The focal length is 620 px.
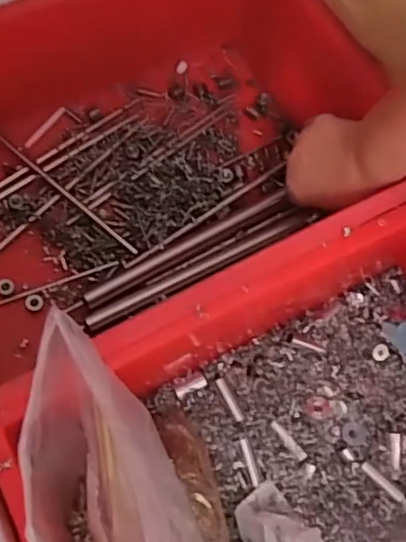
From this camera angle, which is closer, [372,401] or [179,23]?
[372,401]

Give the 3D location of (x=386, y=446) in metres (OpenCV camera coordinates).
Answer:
(0.147, 0.141, 0.525)

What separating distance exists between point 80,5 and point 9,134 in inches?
5.69

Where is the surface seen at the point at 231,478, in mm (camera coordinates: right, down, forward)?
(22, 161, 499)

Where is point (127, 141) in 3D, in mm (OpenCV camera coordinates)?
(-76, -130, 612)

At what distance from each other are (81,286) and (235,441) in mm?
188

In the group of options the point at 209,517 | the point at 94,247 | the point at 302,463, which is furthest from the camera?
the point at 94,247

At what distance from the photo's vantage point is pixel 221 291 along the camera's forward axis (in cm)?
43.5

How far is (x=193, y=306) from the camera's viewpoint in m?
0.428

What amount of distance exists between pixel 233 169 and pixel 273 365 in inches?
7.80

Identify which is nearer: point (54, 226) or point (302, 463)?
point (302, 463)

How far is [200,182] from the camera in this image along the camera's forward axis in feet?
1.956

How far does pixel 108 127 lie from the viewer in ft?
2.013

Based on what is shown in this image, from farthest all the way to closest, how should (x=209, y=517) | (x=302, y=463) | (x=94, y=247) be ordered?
(x=94, y=247)
(x=302, y=463)
(x=209, y=517)

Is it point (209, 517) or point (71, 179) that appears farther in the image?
point (71, 179)

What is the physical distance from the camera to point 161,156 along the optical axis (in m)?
0.612

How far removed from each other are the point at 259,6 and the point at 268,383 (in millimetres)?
385

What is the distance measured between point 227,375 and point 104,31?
0.333 metres

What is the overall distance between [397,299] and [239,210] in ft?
0.535

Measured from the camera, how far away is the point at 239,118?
641 mm

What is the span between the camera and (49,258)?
0.563 metres

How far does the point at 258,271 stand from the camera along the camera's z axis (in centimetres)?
44.3

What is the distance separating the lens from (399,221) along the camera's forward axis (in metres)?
0.473
